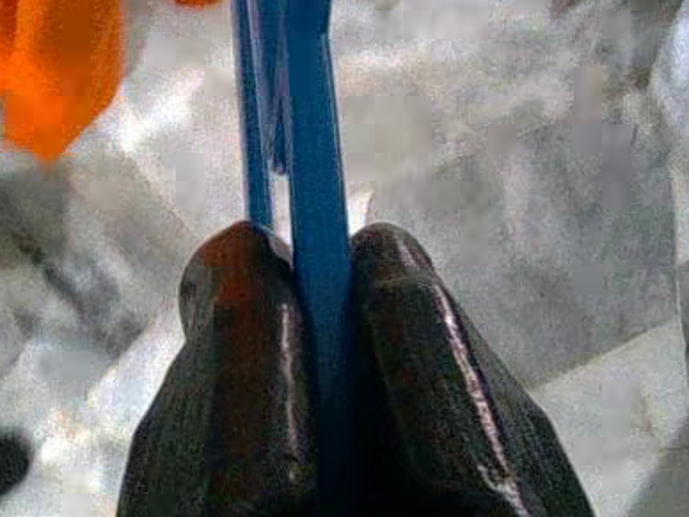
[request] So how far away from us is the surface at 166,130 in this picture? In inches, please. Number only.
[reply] 31
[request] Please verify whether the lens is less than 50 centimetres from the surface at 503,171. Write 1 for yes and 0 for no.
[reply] 0
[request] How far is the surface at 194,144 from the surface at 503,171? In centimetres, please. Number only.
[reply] 39
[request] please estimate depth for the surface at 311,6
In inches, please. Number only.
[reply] 3
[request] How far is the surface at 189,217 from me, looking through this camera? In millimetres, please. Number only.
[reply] 778
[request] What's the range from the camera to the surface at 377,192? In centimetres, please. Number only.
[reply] 87
